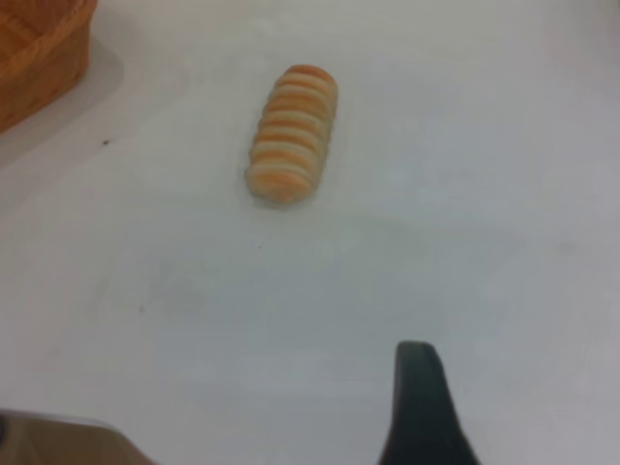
**Question:** In this image, is the bread narrower than 100 mm?
**Answer:** yes

**Question:** what is distance of the bread to the camera
[millimeters]
**Answer:** 502

